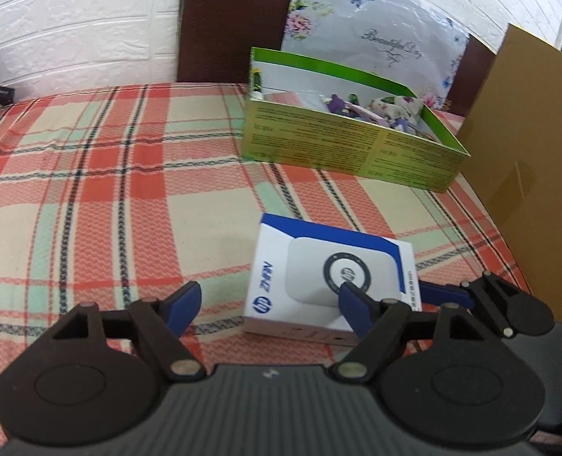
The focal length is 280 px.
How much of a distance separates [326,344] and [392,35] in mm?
549

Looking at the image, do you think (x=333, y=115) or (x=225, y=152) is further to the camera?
(x=225, y=152)

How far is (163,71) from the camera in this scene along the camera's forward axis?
1.262 feet

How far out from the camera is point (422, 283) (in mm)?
189

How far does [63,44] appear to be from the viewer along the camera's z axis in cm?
26.9

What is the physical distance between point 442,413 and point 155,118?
0.36 meters

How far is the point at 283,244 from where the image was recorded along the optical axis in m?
0.16

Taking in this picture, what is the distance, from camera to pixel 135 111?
304 mm

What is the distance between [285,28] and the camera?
0.37 metres

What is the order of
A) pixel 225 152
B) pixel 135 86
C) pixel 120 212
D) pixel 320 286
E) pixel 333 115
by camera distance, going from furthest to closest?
1. pixel 135 86
2. pixel 225 152
3. pixel 333 115
4. pixel 120 212
5. pixel 320 286

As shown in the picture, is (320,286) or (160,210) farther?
(160,210)

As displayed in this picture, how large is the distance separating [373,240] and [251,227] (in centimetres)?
9.4

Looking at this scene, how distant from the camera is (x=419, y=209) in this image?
0.968 ft

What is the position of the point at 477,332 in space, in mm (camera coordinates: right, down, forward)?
(65, 35, 71)

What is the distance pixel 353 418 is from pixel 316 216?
0.20 m

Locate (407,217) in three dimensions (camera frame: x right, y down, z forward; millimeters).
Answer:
(135, -11, 279)

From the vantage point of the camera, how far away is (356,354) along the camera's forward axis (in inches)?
2.59
